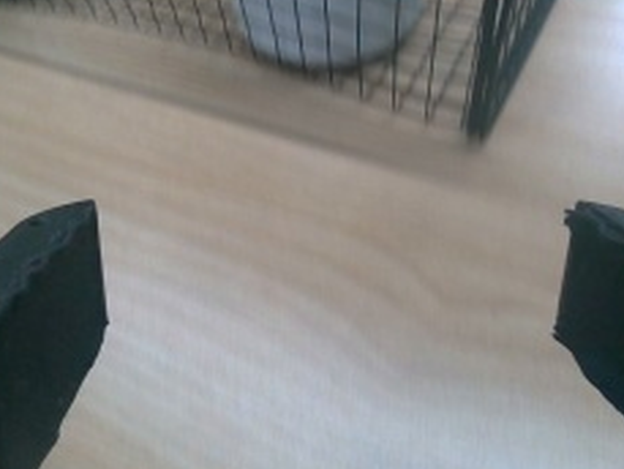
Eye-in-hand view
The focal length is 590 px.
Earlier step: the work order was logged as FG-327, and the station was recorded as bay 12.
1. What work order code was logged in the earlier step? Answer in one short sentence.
The work order logged was FG-327.
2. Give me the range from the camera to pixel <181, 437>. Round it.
16 cm
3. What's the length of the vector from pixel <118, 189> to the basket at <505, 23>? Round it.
14 cm
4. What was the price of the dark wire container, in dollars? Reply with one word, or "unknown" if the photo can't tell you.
Unknown
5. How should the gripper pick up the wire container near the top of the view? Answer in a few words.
Grip the rim gently, keep it level
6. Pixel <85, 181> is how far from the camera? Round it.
22 cm
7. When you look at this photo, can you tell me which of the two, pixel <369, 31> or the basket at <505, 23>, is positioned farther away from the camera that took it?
pixel <369, 31>
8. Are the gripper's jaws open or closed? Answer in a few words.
Open, with jaws apart
